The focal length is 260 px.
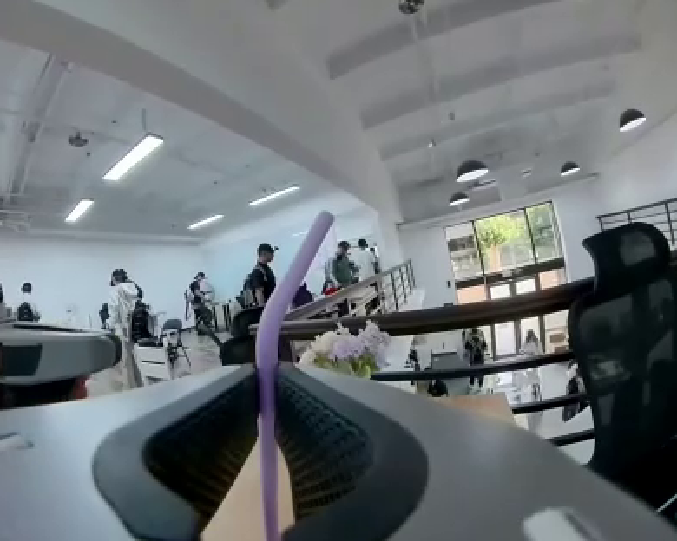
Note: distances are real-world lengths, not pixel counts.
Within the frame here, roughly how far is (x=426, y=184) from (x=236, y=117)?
6679mm

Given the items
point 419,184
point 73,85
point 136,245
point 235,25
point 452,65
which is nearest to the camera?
point 235,25

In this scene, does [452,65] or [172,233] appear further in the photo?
[172,233]

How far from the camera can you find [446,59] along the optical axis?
306.0 centimetres

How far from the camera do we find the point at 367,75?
122.33 inches

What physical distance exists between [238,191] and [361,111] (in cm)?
351.3

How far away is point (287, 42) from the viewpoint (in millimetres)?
1936

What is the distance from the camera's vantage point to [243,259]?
591.6 centimetres

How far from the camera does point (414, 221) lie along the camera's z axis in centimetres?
708.5

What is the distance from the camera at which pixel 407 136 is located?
500.5 centimetres

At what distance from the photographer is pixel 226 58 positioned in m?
1.076

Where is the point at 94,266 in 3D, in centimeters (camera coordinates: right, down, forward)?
(-532.7, 5.6, 424.3)

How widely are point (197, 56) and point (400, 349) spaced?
3771 millimetres

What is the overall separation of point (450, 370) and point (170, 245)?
685.9 cm

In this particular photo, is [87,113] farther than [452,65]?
No

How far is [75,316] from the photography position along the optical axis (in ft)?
12.281

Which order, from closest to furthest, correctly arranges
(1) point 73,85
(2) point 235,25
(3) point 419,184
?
(2) point 235,25
(1) point 73,85
(3) point 419,184

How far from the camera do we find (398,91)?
363.8 centimetres

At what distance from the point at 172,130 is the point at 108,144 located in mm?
1079

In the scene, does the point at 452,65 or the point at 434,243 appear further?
the point at 434,243

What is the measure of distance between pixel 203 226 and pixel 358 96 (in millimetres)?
4820

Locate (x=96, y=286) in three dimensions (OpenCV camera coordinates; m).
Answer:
(-5.245, 0.533, 4.254)

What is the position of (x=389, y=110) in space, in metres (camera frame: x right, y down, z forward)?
(0.981, -2.680, 4.057)
